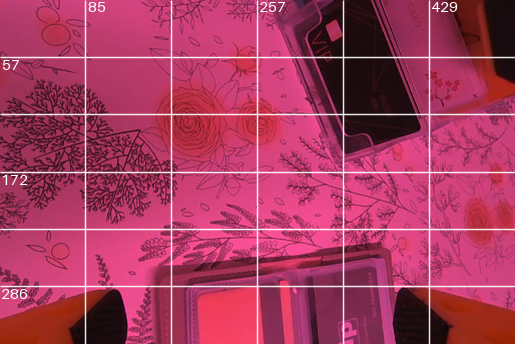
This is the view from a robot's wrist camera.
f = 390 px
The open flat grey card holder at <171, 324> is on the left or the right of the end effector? left
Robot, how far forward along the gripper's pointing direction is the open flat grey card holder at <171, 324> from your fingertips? ~7 cm
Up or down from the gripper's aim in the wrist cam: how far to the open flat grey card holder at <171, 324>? 8 cm down
